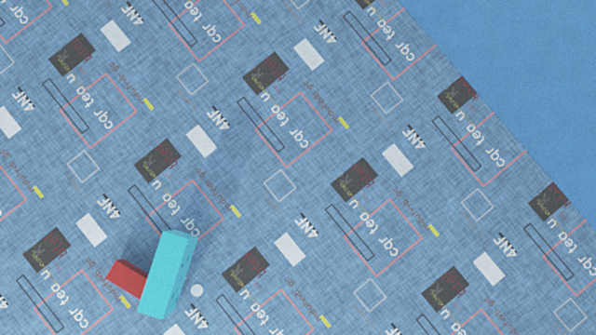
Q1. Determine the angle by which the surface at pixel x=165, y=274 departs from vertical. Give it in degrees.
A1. ~90 degrees

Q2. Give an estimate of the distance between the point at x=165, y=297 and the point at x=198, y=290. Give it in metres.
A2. ~0.112 m

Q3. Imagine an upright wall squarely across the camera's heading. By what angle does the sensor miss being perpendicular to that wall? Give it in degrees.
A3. ~5 degrees

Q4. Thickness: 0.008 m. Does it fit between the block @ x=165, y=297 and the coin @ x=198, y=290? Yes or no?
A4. yes

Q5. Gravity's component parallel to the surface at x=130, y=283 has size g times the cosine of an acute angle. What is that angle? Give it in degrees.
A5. ~90 degrees

